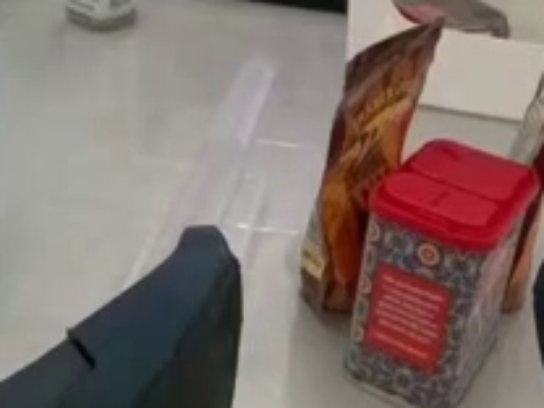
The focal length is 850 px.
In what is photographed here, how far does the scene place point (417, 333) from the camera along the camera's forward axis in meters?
0.322

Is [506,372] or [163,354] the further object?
[506,372]

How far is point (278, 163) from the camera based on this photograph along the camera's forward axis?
1.606ft

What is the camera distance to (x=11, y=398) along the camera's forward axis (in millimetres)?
67

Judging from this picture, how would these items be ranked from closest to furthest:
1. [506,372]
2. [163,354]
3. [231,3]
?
1. [163,354]
2. [506,372]
3. [231,3]

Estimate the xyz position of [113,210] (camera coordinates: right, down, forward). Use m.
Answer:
(-0.080, 0.003, 0.434)

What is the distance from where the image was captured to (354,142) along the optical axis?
0.335 metres

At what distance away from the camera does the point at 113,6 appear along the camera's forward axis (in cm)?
63.5

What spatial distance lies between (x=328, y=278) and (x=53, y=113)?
0.234m

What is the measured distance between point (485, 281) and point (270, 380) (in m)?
0.093

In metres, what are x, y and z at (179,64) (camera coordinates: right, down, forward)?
(-0.066, -0.100, 0.601)

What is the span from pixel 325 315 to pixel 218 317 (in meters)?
0.291

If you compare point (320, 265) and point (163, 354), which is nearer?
point (163, 354)

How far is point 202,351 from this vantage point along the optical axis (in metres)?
0.084

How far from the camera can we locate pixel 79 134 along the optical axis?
49.7 centimetres

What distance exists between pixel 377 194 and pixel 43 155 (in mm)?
232

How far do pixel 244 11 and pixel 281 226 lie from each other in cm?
32.3

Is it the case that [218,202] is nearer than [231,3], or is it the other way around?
[218,202]

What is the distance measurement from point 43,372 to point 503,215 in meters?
0.262

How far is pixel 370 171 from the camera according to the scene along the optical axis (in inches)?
13.72

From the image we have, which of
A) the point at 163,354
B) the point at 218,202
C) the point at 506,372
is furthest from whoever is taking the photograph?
the point at 218,202

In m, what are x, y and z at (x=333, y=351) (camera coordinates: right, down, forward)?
(0.026, 0.061, 0.361)

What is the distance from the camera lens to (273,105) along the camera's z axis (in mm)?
553
